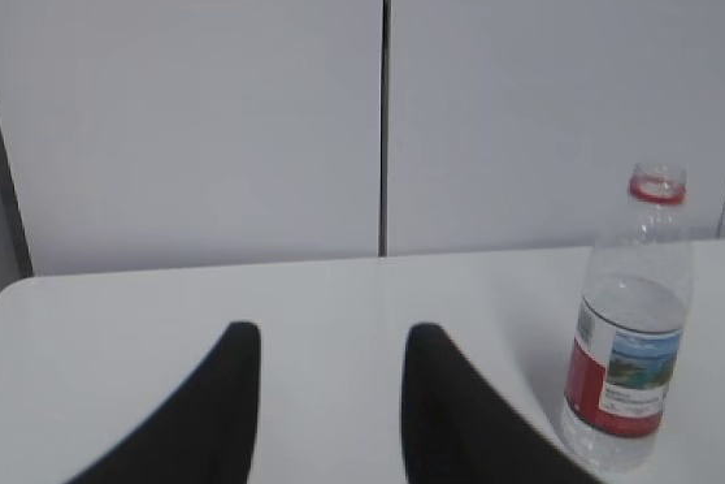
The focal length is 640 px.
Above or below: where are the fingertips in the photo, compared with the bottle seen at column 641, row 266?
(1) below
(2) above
1
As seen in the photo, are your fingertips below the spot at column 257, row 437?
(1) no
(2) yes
1
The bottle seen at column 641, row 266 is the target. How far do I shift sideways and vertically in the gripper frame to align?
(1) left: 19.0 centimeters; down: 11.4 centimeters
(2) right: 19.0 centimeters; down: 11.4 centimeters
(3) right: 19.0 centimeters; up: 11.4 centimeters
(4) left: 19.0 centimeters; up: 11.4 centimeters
2
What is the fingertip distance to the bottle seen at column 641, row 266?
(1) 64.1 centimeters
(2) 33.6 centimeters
2
